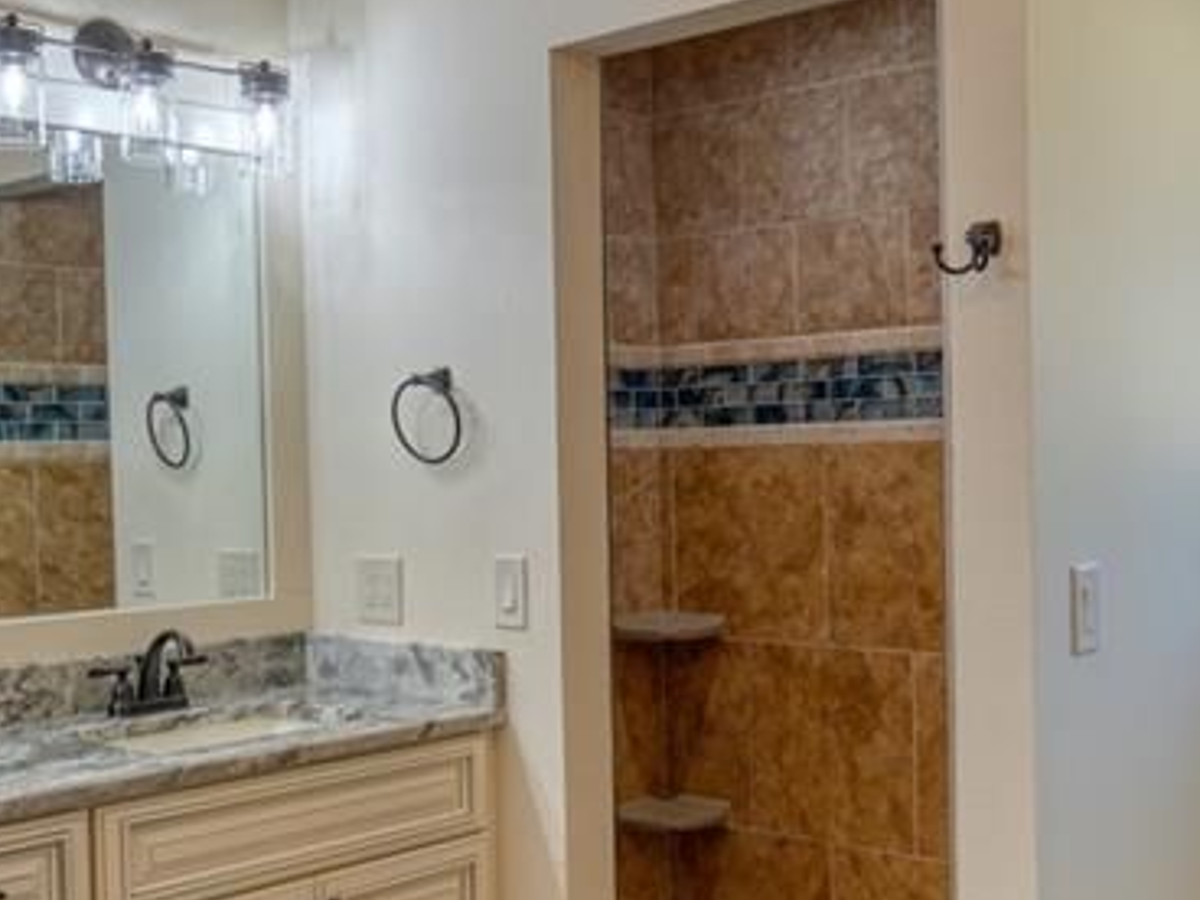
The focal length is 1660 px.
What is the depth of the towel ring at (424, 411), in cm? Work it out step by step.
Edges: (429, 367), (429, 468)
Actual size ~ 17.9 cm
Apparent size = 468 - 367 = 101 px
Depth = focal length * actual size / apparent size = 1660 * 17.9 / 101 = 294.2 cm
